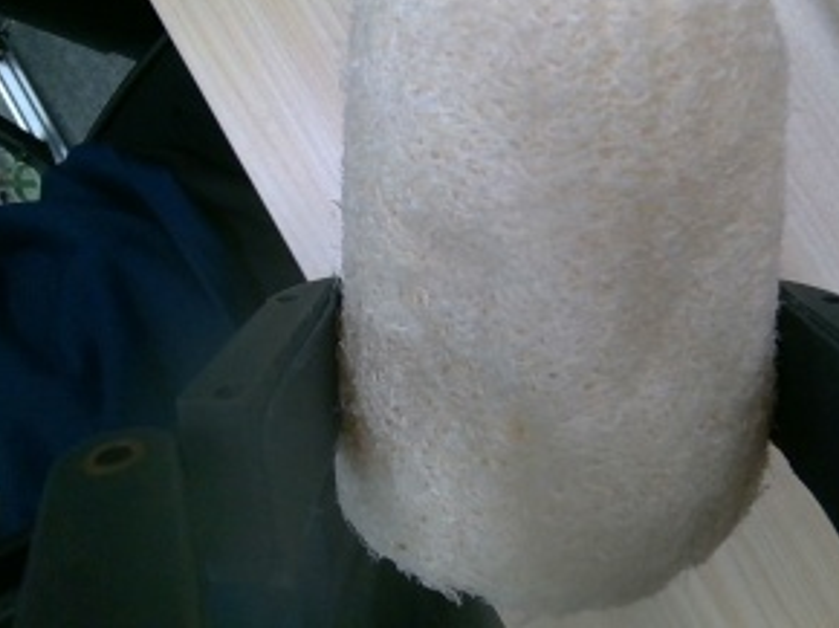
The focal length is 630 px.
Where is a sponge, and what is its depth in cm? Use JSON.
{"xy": [562, 267], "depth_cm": 6.9}
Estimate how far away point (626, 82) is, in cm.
6.5
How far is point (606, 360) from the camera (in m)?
0.072
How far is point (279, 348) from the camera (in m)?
0.077
